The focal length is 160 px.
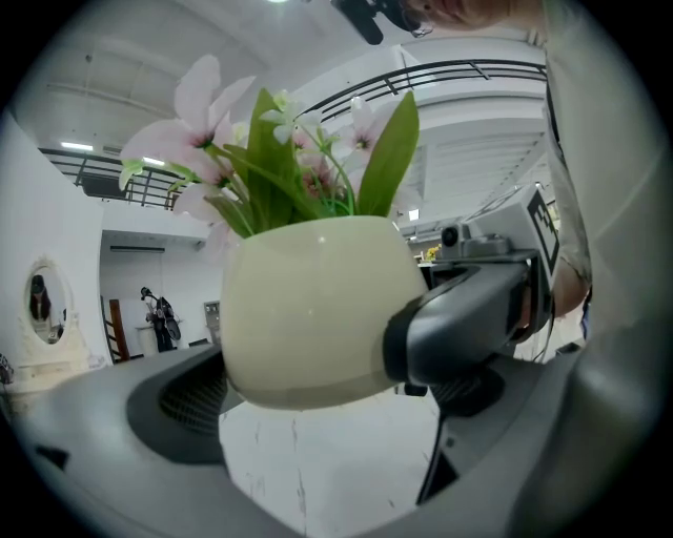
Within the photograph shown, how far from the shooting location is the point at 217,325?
339.6cm

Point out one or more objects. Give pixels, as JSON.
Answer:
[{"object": "pot", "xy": [305, 314]}]

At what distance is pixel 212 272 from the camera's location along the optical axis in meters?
3.650
